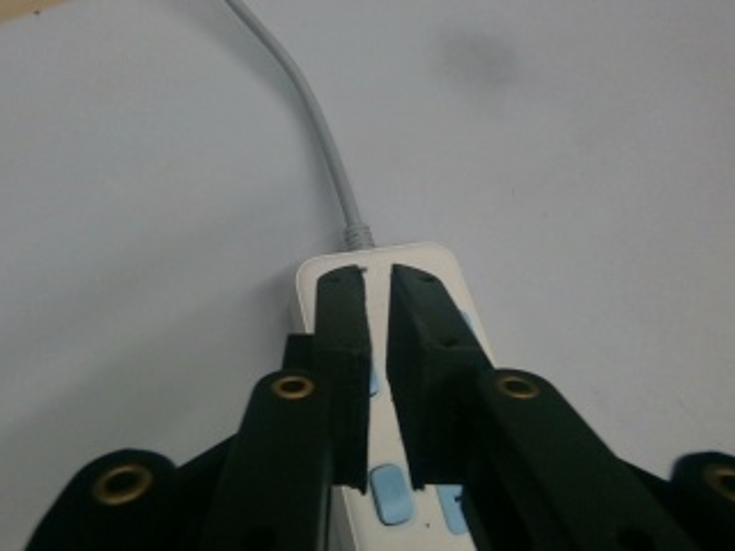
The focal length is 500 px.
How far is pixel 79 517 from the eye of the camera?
1.96 inches

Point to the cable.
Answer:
(320, 127)

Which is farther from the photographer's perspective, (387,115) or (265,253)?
(387,115)

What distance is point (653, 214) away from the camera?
0.950 feet

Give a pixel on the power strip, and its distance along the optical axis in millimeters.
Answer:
(439, 253), 214 millimeters

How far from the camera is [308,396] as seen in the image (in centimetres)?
6.8

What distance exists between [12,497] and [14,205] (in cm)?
12.2

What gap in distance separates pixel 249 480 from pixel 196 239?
18.4 cm

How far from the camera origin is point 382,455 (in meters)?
0.17

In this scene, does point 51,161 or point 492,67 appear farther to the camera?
point 492,67

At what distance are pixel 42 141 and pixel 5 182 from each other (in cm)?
2.7

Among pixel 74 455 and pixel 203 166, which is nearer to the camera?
pixel 74 455

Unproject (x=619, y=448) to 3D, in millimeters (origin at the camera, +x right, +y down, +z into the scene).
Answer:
(109, 76, 225)

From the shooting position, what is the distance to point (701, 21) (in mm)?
380

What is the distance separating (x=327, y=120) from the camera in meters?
0.27

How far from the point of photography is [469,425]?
76 mm

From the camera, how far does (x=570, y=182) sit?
0.29 meters

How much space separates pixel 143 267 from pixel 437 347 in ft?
0.56

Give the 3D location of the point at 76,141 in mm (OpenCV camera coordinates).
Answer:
(-140, -65, 229)
